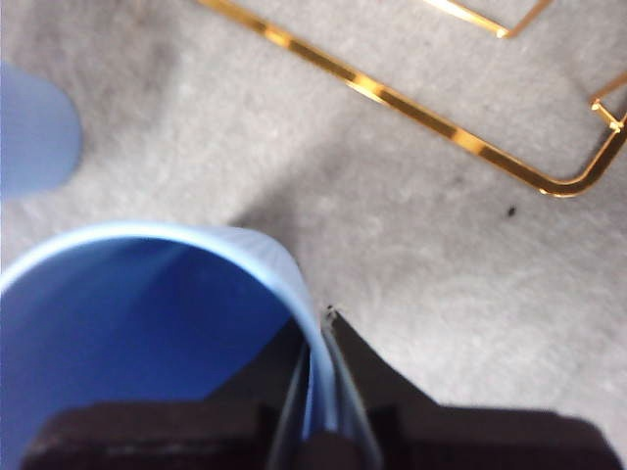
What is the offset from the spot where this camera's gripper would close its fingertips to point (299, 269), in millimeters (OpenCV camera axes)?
(-10, -10, 59)

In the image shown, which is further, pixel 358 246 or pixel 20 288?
pixel 358 246

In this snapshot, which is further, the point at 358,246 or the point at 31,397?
the point at 358,246

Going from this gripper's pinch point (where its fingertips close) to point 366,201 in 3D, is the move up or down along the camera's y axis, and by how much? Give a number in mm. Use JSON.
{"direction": "up", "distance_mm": 40}

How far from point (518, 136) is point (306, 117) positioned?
0.278ft

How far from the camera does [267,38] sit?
0.186 metres

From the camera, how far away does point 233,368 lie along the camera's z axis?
0.181 meters

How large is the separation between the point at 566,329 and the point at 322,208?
11.0cm

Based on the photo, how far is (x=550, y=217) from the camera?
0.567ft

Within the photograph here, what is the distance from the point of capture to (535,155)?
0.560 ft

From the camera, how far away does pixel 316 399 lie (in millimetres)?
104

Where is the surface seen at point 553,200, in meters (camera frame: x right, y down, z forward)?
(0.089, -0.013, 0.172)

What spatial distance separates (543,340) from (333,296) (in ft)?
0.286

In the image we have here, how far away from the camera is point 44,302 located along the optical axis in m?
0.114

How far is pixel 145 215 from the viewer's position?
0.209m

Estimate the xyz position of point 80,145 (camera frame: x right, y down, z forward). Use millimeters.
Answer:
(-114, -42, 210)

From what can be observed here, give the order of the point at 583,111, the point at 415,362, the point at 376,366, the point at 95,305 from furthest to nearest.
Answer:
1. the point at 415,362
2. the point at 583,111
3. the point at 95,305
4. the point at 376,366

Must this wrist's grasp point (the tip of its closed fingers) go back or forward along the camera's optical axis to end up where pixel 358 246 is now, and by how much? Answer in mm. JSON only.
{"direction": "forward", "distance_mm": 56}

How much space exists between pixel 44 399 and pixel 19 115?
0.367ft

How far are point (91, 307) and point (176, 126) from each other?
0.318ft

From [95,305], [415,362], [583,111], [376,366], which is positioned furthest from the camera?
[415,362]

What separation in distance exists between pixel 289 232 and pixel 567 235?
11.2 centimetres

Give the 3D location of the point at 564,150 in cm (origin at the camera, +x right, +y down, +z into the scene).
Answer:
(9.2, -3.2, 16.8)

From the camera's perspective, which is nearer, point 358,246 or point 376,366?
point 376,366

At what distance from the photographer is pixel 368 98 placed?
0.180 metres

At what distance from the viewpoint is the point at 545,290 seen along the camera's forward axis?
0.580 feet

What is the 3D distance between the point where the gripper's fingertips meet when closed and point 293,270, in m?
0.030
